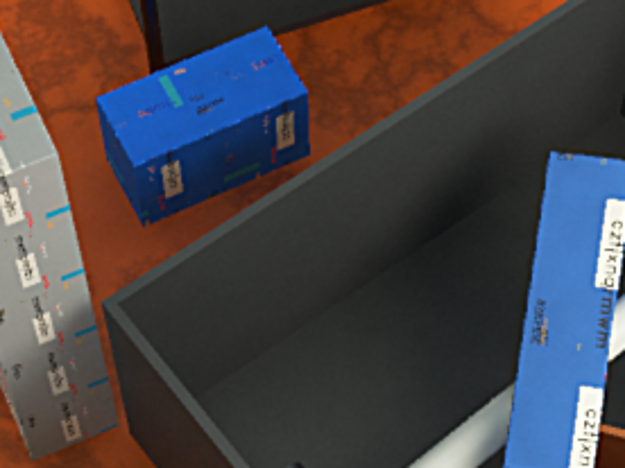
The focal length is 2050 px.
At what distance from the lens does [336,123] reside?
1.38m

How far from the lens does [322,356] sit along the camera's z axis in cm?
128.4

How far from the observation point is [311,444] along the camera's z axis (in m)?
1.25

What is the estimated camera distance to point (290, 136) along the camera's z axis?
52.48 inches

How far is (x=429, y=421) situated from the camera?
1.26m

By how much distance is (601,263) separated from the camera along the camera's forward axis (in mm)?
1180

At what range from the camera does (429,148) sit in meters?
1.22

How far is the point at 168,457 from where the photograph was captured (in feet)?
3.93
